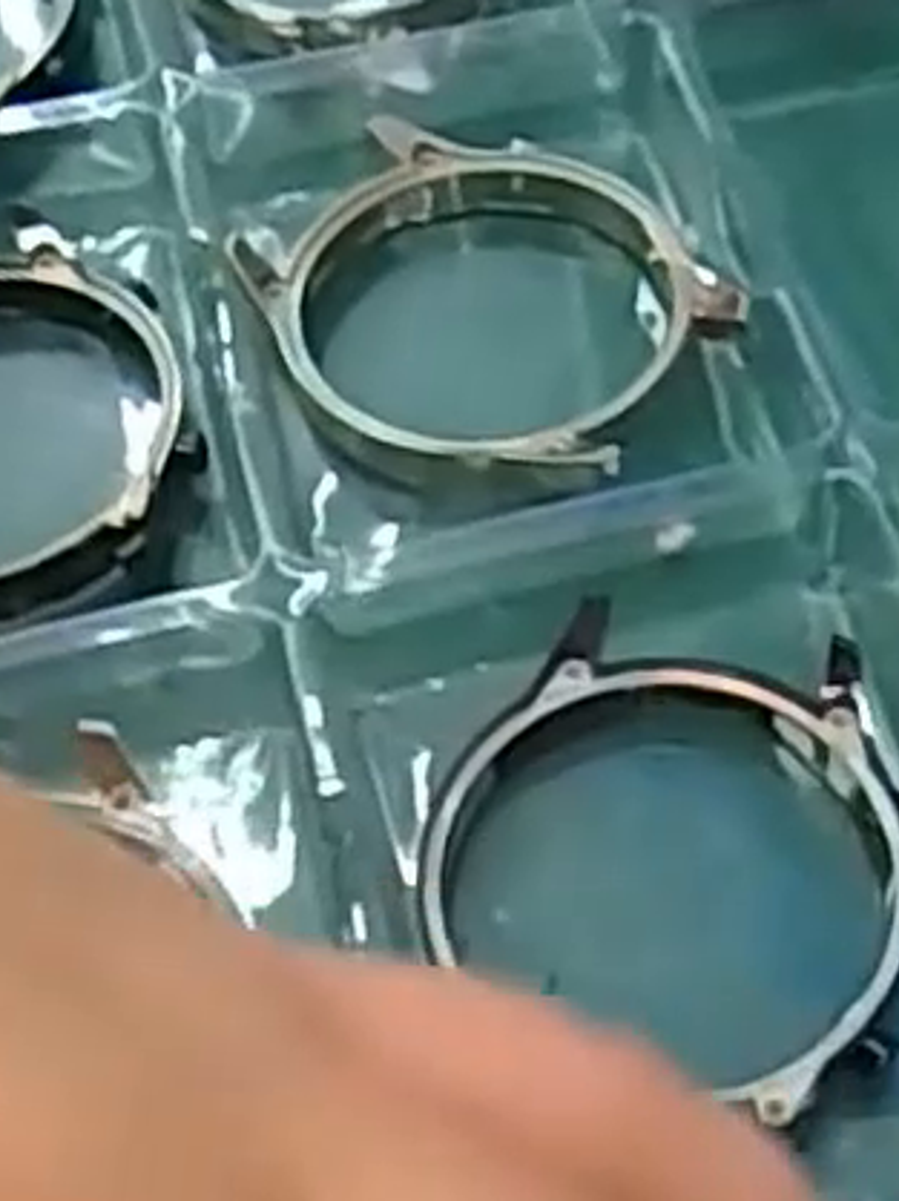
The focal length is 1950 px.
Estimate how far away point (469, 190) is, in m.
0.216
